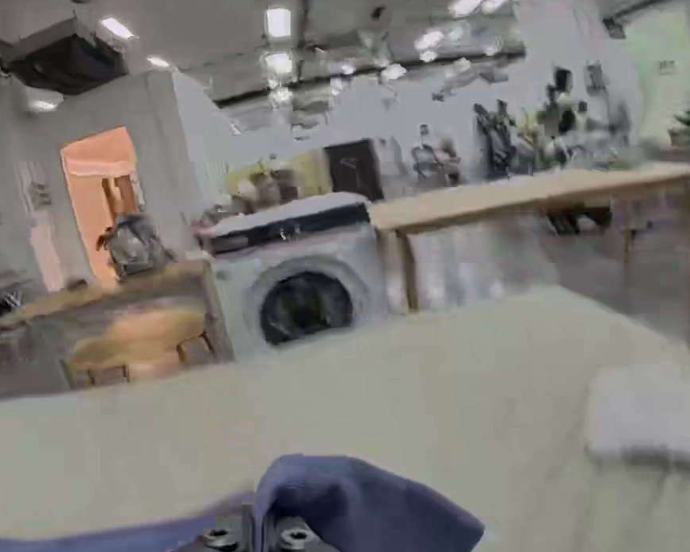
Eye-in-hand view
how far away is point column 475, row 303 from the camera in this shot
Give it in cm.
113.5 cm
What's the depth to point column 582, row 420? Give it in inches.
23.0 in
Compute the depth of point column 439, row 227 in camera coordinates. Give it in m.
1.618 m
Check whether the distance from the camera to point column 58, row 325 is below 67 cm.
no
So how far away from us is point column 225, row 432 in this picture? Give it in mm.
735 mm
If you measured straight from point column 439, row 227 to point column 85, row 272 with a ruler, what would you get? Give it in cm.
615.8 cm
